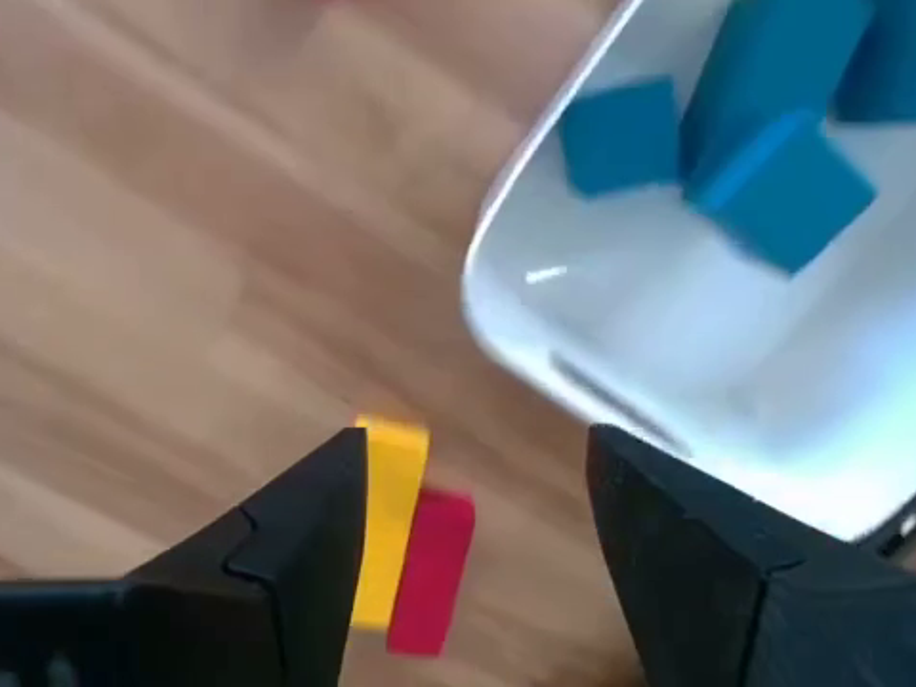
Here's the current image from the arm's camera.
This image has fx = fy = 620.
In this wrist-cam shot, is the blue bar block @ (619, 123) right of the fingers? Yes
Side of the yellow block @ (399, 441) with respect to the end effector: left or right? To center on the yellow block @ (399, 441), the arm must translate left.
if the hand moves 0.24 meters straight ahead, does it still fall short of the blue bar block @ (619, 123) No
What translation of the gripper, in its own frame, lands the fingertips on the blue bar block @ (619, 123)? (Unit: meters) The fingertips will meet the blue bar block @ (619, 123) after a gripper-frame move of 0.048 meters to the right, 0.053 meters up and 0.103 meters forward.
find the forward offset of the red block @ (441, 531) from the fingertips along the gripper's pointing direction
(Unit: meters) Looking down the gripper's axis, the fingertips are behind the red block @ (441, 531) by 0.114 meters.
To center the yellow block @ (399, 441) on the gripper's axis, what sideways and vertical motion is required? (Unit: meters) To center the yellow block @ (399, 441) on the tool axis, the gripper moves 0.021 meters to the left and 0.064 meters down.
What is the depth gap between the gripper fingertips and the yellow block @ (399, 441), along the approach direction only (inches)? For the fingertips to be even with the yellow block @ (399, 441), the arm must advance 4.6 inches.
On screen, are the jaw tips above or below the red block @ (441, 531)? In the frame, the jaw tips are above the red block @ (441, 531).
